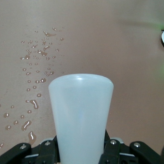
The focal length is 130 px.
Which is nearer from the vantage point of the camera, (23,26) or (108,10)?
(23,26)

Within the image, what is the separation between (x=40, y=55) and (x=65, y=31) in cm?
13.9

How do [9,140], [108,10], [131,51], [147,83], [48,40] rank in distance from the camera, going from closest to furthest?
[9,140], [147,83], [48,40], [131,51], [108,10]

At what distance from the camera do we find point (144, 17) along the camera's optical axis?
60.6 centimetres

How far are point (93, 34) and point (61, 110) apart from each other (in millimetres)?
428

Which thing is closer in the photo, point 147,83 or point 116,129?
point 116,129

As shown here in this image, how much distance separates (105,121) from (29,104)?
257 millimetres

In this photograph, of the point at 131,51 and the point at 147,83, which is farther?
the point at 131,51

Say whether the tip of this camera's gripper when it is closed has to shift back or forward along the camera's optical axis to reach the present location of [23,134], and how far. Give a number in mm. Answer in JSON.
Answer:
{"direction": "forward", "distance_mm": 136}

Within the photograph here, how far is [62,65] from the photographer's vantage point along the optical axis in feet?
1.33

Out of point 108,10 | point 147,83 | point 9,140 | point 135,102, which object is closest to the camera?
point 9,140

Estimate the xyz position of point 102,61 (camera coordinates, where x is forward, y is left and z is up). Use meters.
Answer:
(0.434, -0.069, 0.068)

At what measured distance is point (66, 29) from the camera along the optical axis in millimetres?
481

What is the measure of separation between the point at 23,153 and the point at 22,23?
1.527 ft

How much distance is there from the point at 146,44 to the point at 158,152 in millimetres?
387

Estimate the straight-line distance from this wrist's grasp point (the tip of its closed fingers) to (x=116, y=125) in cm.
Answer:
20.0

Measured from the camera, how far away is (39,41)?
1.429ft

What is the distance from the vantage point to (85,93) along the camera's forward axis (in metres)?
0.12

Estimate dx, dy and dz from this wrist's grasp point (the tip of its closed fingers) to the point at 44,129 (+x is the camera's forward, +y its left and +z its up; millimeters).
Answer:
(146, 89, -50)

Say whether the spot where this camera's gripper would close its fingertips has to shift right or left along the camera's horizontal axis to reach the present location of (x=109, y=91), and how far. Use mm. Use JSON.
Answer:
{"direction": "right", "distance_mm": 25}

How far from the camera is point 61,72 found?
391 millimetres

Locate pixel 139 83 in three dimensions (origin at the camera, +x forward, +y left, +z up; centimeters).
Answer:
(41.2, -18.7, -0.5)

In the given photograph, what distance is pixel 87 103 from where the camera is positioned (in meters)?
0.12

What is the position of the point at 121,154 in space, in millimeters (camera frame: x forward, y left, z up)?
(101, -31, -57)

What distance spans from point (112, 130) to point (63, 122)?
0.25 meters

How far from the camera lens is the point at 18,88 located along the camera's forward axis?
1.148 ft

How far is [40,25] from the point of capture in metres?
0.47
